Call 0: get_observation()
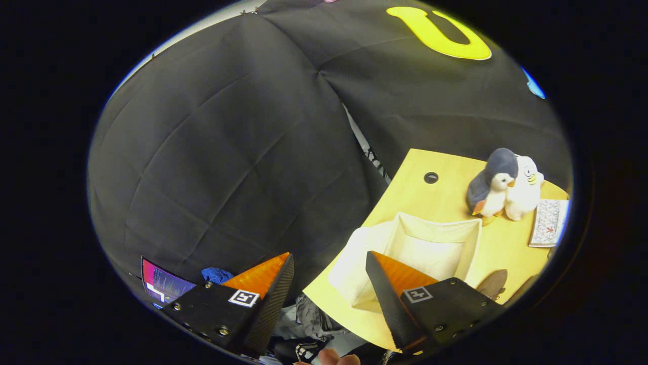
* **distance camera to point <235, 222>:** 667 mm
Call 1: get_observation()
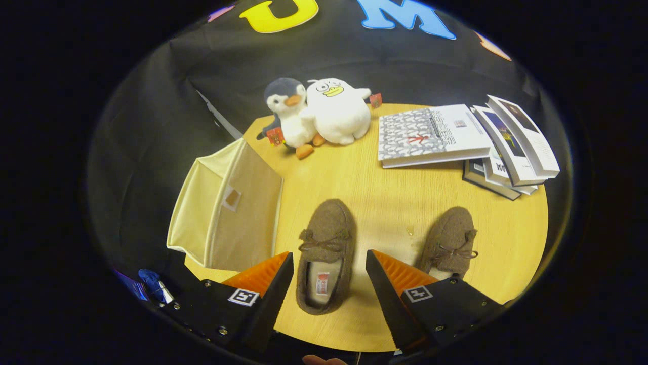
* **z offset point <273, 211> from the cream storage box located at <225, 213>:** 135 mm
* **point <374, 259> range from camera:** 129 mm
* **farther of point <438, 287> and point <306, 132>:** point <306, 132>
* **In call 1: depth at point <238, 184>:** 264 mm
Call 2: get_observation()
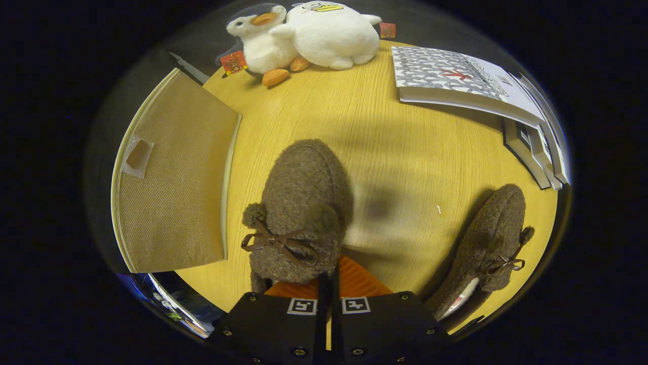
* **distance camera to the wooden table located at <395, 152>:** 186 mm
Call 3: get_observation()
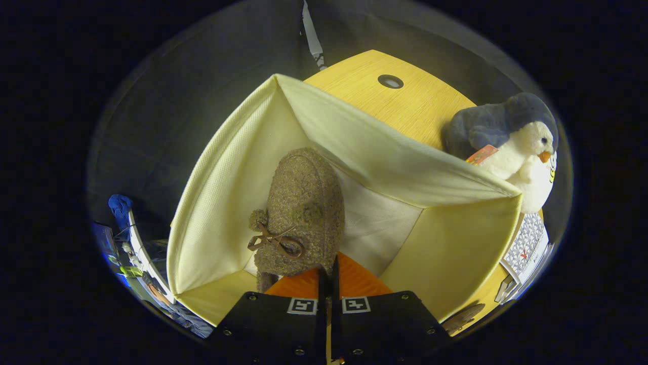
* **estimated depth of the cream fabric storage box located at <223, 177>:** 105 mm
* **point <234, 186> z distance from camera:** 123 mm
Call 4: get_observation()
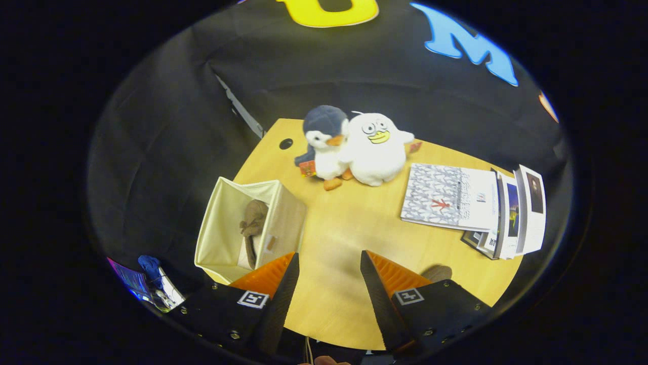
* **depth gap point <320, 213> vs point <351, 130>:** 100 mm
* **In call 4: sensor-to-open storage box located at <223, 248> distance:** 366 mm
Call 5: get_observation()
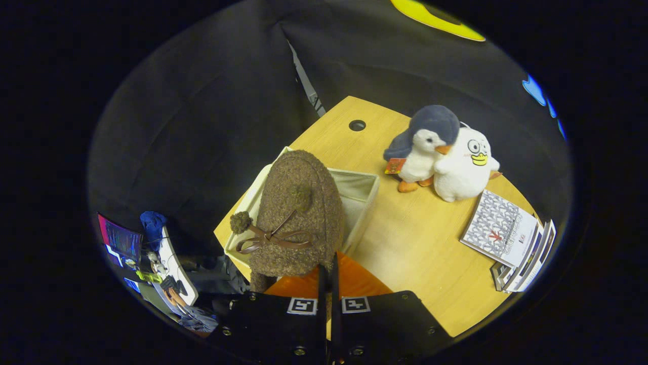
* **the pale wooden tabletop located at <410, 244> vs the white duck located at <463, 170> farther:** the pale wooden tabletop
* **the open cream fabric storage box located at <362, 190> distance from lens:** 328 mm
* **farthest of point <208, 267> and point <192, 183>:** point <208, 267>
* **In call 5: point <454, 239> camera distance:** 313 mm
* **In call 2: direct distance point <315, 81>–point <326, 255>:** 284 mm
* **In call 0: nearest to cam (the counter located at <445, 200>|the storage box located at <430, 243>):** the storage box
